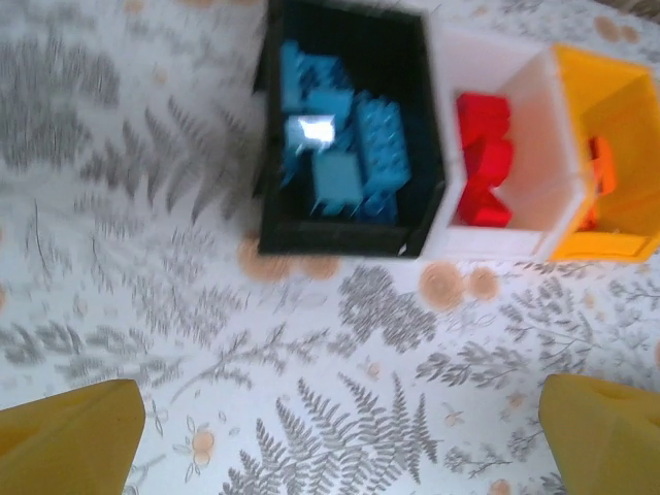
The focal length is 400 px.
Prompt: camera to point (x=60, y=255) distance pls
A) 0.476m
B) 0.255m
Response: B) 0.255m

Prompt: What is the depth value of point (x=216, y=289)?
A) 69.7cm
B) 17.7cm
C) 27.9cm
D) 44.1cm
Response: C) 27.9cm

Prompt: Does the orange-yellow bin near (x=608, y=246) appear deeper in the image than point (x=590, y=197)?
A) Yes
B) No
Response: A) Yes

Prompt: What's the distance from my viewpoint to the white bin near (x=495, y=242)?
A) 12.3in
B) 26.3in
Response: A) 12.3in

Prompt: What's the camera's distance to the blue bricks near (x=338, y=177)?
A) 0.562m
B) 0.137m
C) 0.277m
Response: C) 0.277m

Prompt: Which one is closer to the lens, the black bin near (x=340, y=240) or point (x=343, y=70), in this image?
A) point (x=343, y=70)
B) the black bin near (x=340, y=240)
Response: B) the black bin near (x=340, y=240)

